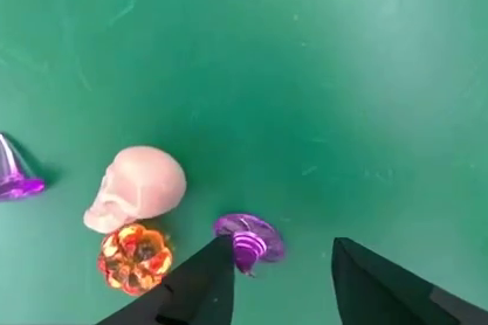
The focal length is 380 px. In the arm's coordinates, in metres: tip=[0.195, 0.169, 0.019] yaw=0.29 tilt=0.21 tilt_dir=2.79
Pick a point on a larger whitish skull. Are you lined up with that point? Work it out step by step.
Larger whitish skull: at (143, 186)
Spot straight below the gripper: (285, 245)
Error right in the image ≈ -0.035 m
Error up in the image ≈ 0.021 m
Image right, in the arm's axes = (cos(yaw), sin(yaw)) = (cos(0.29), sin(0.29)) = (0.958, 0.286)
Image up, in the arm's axes = (-sin(yaw), cos(yaw)) = (-0.286, 0.958)
Move = error right × image right + error up × image up = -0.035 × (0.958, 0.286) + 0.021 × (-0.286, 0.958) = (-0.040, 0.010) m
New position = tip + move = (0.195, 0.169) + (-0.040, 0.010) = (0.155, 0.179) m
Length of the move = √((-0.040)² + 0.010²) = 0.041 m
Lined up (within 0.02 m)? 0.041 ≥ 0.02, so no
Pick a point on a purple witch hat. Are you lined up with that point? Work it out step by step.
Purple witch hat: at (13, 186)
Spot straight below the gripper: (285, 245)
Error right in the image ≈ -0.085 m
Error up in the image ≈ 0.016 m
Image right, in the arm's axes = (cos(yaw), sin(yaw)) = (cos(0.29), sin(0.29)) = (0.958, 0.286)
Image up, in the arm's axes = (-sin(yaw), cos(yaw)) = (-0.286, 0.958)
Move = error right × image right + error up × image up = -0.085 × (0.958, 0.286) + 0.016 × (-0.286, 0.958) = (-0.086, -0.009) m
New position = tip + move = (0.195, 0.169) + (-0.086, -0.009) = (0.109, 0.160) m
Length of the move = √((-0.086)² + (-0.009)²) = 0.086 m
Lined up (within 0.02 m)? 0.086 ≥ 0.02, so no
